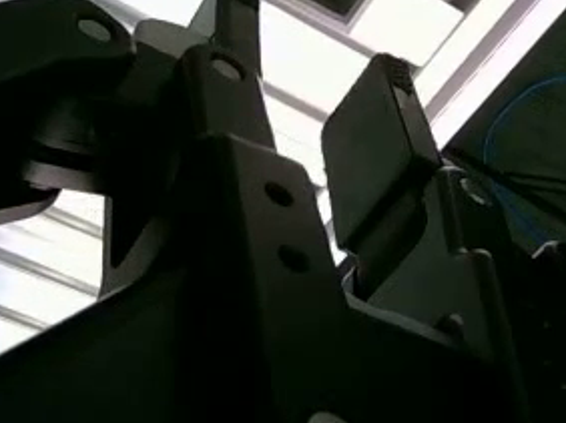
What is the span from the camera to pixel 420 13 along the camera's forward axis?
0.343 metres

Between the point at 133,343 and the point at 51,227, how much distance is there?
35.1 cm

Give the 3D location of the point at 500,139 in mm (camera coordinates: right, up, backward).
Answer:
(381, 128, -1415)

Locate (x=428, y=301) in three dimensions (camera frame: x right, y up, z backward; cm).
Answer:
(2.0, -1.2, -11.2)

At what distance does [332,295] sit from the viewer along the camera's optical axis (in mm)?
85

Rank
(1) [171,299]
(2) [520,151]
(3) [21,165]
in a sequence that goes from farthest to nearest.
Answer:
(2) [520,151] → (3) [21,165] → (1) [171,299]

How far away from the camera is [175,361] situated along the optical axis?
0.253 ft

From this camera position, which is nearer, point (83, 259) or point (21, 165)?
point (21, 165)

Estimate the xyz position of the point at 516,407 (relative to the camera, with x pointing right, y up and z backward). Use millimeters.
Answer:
(23, -20, -85)

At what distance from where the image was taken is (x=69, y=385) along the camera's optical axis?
6.9 cm

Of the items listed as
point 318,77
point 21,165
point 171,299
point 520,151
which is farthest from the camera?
point 520,151

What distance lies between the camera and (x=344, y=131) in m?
0.154

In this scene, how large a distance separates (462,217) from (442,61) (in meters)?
0.252

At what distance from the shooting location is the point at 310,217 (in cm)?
9.3

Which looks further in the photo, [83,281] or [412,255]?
[83,281]

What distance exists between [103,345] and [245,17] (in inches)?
3.29

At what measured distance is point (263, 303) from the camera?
0.255 ft

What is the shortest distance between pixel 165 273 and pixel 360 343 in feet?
0.072

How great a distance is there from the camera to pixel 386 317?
0.093 metres

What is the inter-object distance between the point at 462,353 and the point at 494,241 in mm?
29

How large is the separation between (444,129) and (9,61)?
0.305 meters

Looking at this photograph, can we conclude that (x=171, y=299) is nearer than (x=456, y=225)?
Yes

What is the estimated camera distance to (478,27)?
346mm
